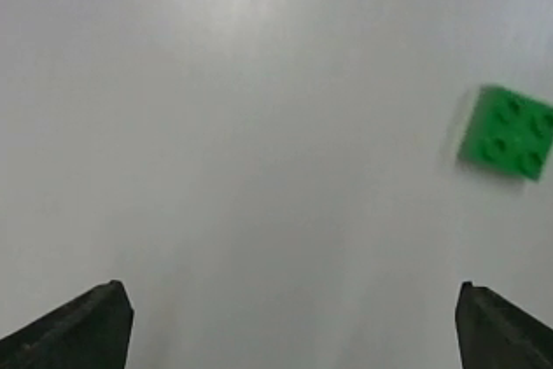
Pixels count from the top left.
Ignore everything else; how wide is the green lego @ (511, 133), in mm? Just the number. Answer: 34
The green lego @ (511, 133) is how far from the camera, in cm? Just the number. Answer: 27.9
